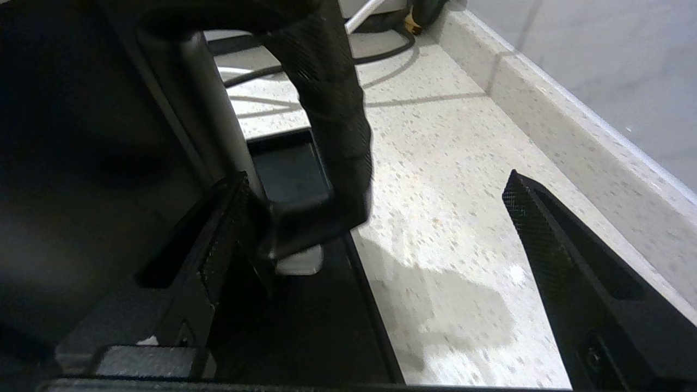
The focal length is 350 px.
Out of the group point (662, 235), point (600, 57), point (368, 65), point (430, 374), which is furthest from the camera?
point (368, 65)

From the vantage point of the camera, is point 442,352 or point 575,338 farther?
point 442,352

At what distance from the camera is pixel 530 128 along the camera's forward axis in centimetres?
30.8

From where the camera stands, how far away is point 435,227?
0.251 meters

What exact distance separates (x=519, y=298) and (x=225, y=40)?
14.69 inches

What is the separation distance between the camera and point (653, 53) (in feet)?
0.720

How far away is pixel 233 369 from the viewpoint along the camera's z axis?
0.187 m

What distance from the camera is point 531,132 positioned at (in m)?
0.308

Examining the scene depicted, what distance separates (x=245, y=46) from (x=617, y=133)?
1.177 ft

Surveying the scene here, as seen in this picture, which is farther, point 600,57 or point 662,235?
point 600,57

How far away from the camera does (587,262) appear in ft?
0.279

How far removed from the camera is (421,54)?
39.6 centimetres

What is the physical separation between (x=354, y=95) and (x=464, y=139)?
227mm

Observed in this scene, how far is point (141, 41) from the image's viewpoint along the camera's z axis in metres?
0.091

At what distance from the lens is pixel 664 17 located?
0.209 metres

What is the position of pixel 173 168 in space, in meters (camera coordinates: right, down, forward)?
(-0.060, -0.012, 0.118)

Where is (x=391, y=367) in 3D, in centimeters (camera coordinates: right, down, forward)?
(2.1, 8.6, 18.5)

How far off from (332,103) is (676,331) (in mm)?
94

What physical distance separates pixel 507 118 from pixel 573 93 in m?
0.059

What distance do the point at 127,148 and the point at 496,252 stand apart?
21.7 centimetres

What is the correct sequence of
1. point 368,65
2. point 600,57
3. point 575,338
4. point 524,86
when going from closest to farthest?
point 575,338 → point 600,57 → point 524,86 → point 368,65

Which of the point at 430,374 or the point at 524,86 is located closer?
the point at 430,374

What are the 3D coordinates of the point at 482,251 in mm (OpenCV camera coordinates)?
(88, 33, 237)
